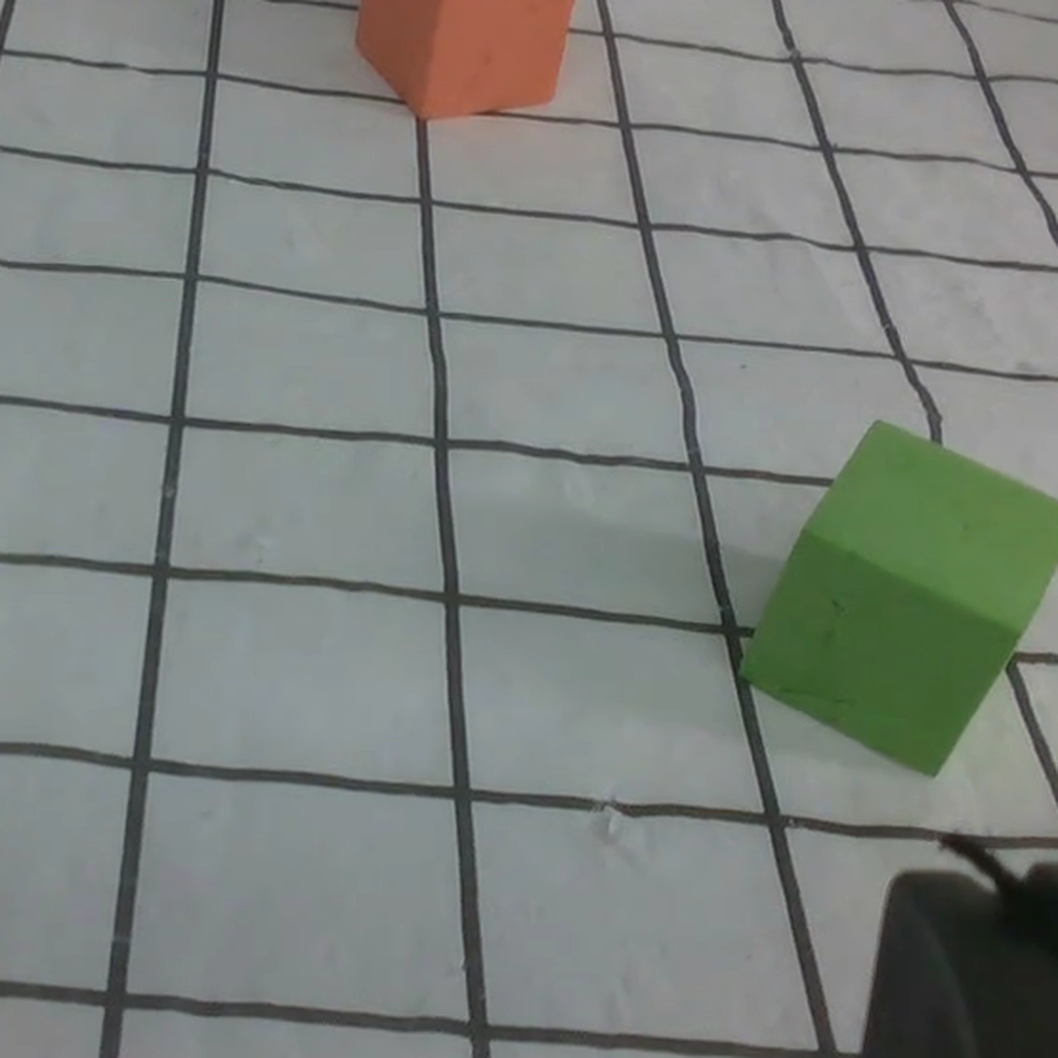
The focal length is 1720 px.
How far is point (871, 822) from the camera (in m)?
0.26
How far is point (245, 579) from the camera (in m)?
0.28
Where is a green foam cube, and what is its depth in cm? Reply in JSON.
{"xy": [929, 549], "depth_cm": 25.6}
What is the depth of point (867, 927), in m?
0.25
